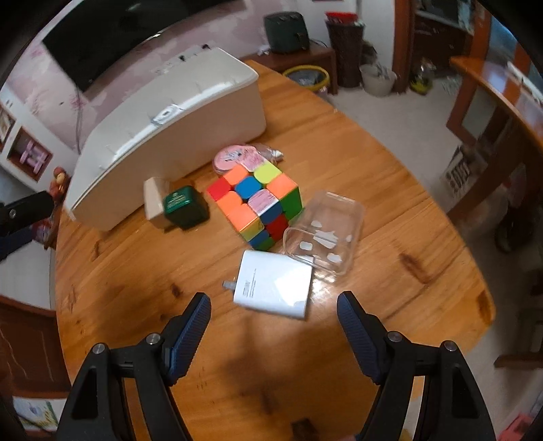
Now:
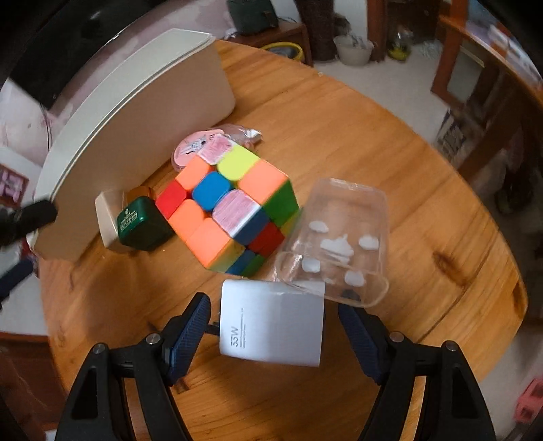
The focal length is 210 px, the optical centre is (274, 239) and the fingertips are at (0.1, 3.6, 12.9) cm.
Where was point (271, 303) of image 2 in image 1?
[275, 267]
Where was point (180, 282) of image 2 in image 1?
[207, 253]
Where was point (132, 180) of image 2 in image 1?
[176, 173]
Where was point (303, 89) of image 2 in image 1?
[321, 122]
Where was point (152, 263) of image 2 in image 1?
[184, 238]
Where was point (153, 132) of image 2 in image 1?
[198, 140]
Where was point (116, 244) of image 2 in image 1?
[159, 217]
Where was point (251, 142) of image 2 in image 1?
[275, 159]
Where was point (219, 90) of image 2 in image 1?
[256, 116]
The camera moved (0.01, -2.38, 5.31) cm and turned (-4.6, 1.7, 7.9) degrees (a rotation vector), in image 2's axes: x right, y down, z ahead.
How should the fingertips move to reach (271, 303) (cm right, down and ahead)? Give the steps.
Match in image 1: (275, 267)
Lens distortion: small
Corrected for the turn = (275, 267) rotated by (4.6, -1.7, -7.9) degrees = (271, 250)
Disparity in y = 250 - 303 = -53 px
Pixels from centre = 250 - 239 = 11 px
Depth = (focal length * move down - pixels from centre * move ahead) / disparity = (210 * (-2.38) - 11 * 5.31) / (-53) = (-499.8 - 58.41) / (-53) = -558.21 / (-53) = 10.5 cm
Right of the camera = (x - centre x) * depth / focal length = (271 - 274) * 10.5 / 210 = -0.1 cm
Down from the camera = (y - centre y) * depth / focal length = (303 - 239) * 10.5 / 210 = 3.2 cm
Offset = (right, down, depth) - fingertips = (-0.1, 3.2, 10.5) - (0.1, 3.6, 12.9) = (-0.2, -0.4, -2.4) cm
Between the fingers? yes
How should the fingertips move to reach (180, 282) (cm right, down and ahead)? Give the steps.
Match in image 1: (207, 253)
Lens distortion: small
Corrected for the turn = (207, 253) rotated by (4.6, -1.7, -7.9) degrees = (202, 246)
Disparity in y = 246 - 282 = -36 px
Pixels from centre = 246 - 239 = 7 px
Depth = (focal length * move down - pixels from centre * move ahead) / disparity = (210 * (-2.38) - 7 * 5.31) / (-36) = (-499.8 - 37.17) / (-36) = -536.97 / (-36) = 14.9 cm
Right of the camera ~ -7.3 cm
Down from the camera ~ 3.3 cm
Offset = (right, down, depth) - fingertips = (-7.3, 3.3, 14.9) - (0.1, 3.6, 12.9) = (-7.4, -0.3, 2.0) cm
Between the fingers? no
